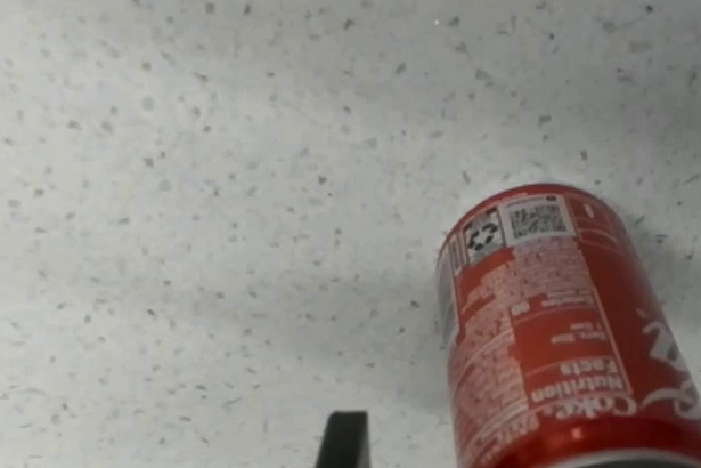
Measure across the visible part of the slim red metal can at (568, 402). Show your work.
Actual span ≈ 5.2 cm
Endpoints: (454, 446), (683, 360)
Apparent span = sqrt((683 - 454)^2 + (446 - 360)^2) = 245 px
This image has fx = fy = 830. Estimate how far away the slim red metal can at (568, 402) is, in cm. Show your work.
Depth = focal length * actual span / apparent span = 830 * 5.2 / 245 = 17.6 cm
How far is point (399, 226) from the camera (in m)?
0.24
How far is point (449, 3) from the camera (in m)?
0.20
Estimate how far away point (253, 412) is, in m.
0.28
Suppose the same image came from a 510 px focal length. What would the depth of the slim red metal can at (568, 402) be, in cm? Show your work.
Depth = focal length * actual span / apparent span = 510 * 5.2 / 245 = 10.8 cm
